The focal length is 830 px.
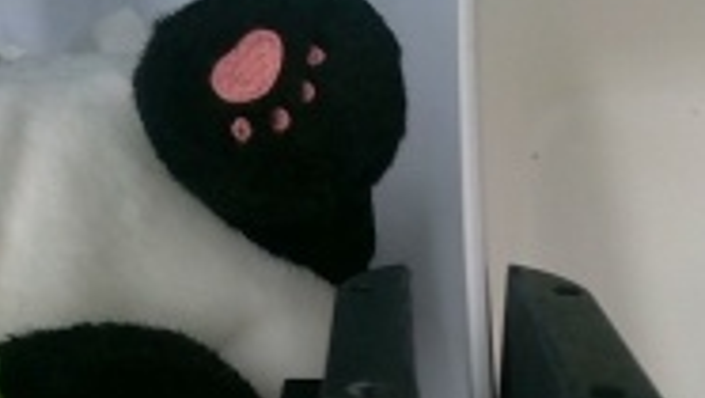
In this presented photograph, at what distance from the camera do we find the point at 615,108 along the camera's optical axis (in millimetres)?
242

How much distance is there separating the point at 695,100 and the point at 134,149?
16.4cm

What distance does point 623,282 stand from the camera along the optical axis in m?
0.229

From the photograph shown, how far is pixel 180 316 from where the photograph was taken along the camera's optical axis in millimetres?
152

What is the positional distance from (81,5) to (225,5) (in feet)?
0.562

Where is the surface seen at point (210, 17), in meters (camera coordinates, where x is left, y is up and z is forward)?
(0.024, 0.031, 0.146)

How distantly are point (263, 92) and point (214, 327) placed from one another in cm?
4.6

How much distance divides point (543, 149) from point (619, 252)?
0.037m

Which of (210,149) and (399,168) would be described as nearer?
(210,149)

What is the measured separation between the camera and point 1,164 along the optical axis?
6.11 inches

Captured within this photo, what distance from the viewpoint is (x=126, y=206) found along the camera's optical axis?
0.155 meters

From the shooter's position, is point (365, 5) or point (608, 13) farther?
point (608, 13)

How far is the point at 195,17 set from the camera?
0.147 metres

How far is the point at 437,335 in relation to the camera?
242 millimetres

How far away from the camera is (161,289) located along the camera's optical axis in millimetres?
152

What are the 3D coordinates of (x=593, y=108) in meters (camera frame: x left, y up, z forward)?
(-0.071, 0.026, 0.242)

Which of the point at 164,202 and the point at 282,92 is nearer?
the point at 282,92

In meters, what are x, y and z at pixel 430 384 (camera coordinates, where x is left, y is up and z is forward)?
(-0.023, -0.055, 0.237)

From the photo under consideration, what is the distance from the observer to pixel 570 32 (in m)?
0.227

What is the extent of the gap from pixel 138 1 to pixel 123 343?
18.7 centimetres

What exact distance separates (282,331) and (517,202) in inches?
3.98

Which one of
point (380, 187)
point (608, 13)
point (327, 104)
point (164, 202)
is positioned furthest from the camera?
point (380, 187)

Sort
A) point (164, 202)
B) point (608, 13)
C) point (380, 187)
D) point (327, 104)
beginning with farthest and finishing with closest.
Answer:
point (380, 187)
point (608, 13)
point (164, 202)
point (327, 104)
